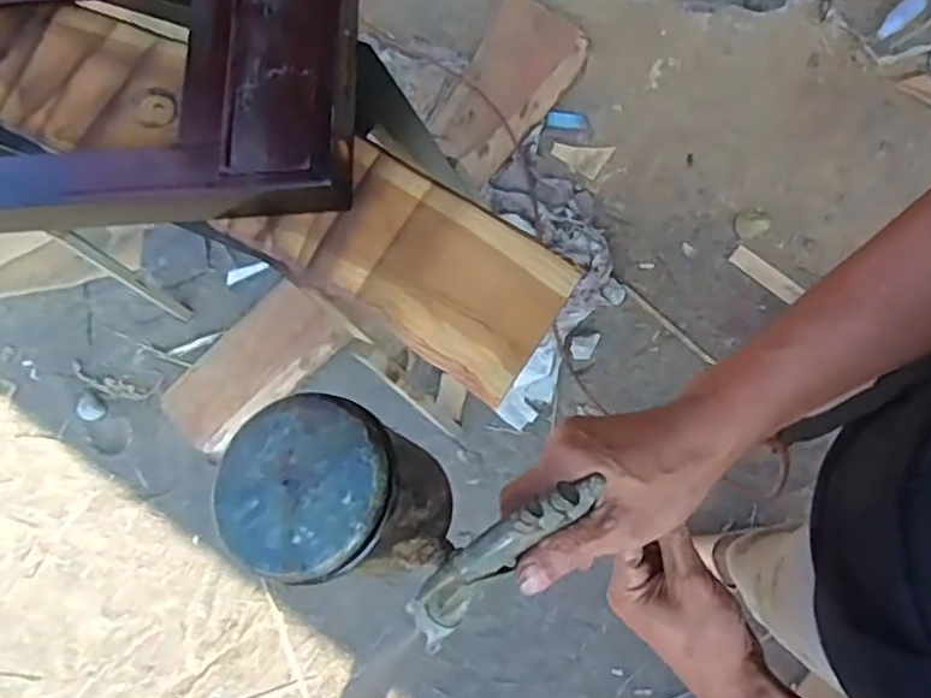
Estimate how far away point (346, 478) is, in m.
0.311
